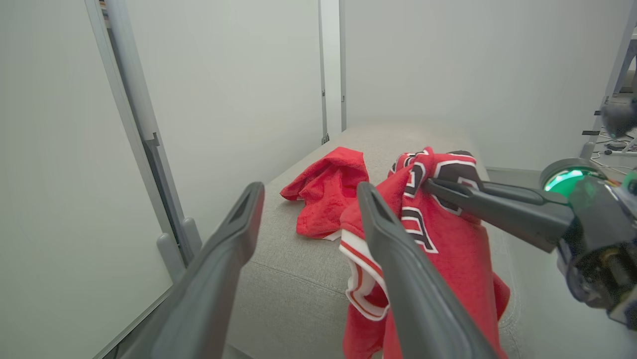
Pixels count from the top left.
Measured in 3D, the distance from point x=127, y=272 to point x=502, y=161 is 54.5 in.
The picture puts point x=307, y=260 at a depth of 14.7 in.
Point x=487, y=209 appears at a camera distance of 5.9 in.
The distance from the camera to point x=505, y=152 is 40.6 in.
